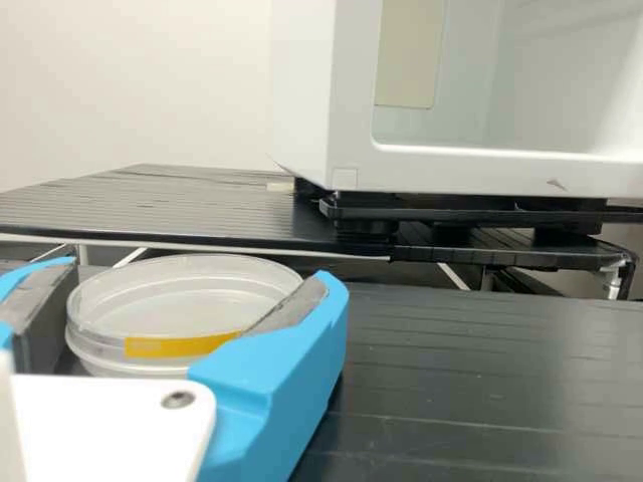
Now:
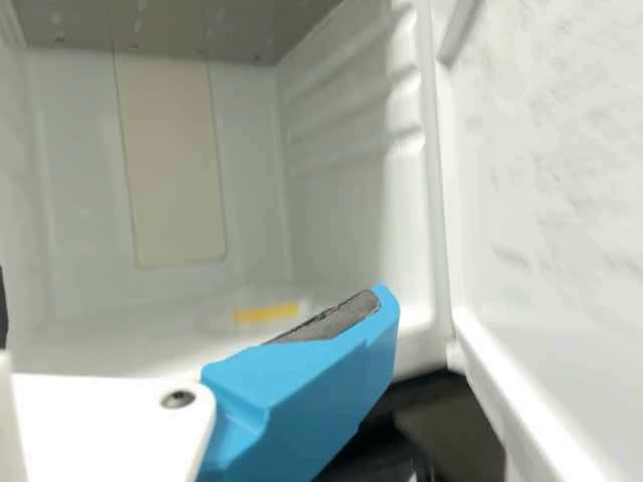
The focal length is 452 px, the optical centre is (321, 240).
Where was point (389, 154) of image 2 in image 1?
out of view
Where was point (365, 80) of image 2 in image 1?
out of view
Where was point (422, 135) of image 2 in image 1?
out of view
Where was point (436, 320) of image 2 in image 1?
out of view
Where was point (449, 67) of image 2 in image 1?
out of view
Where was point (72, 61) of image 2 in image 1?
out of view
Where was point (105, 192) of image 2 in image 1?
out of view
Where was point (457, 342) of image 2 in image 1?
out of view
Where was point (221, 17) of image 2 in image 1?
out of view
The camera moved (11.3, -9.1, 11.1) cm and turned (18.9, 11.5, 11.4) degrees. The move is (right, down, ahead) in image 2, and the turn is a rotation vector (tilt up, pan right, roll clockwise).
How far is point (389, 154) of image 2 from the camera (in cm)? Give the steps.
Match in image 1: out of view, so can't triangulate
Depth ≈ 36.6 cm
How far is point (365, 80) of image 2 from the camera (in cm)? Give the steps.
Match in image 1: out of view, so can't triangulate
Depth ≈ 38.5 cm
